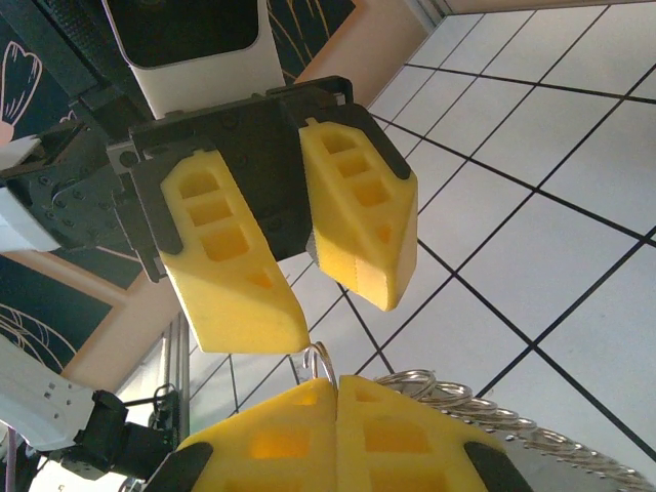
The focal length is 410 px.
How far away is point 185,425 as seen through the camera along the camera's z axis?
0.569m

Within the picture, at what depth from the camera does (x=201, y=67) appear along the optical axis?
13.1 centimetres

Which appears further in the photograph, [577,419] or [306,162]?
[577,419]

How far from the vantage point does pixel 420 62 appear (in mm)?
632

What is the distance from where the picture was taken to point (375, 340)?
0.393 meters

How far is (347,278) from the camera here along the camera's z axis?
0.435 ft

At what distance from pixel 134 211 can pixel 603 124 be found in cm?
36.4

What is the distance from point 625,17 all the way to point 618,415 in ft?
1.192

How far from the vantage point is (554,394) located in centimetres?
25.6

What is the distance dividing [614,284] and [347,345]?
0.239 meters

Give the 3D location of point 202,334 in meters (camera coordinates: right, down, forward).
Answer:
(-0.034, 0.023, 0.108)

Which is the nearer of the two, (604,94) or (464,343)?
(464,343)

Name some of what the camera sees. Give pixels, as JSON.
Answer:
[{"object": "keyring", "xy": [324, 354]}]

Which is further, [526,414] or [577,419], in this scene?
[526,414]

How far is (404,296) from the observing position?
0.396 meters

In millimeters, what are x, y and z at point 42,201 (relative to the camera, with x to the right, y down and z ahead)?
(-162, -28, 228)

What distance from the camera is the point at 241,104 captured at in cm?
14.1

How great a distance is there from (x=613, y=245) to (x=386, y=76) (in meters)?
0.553
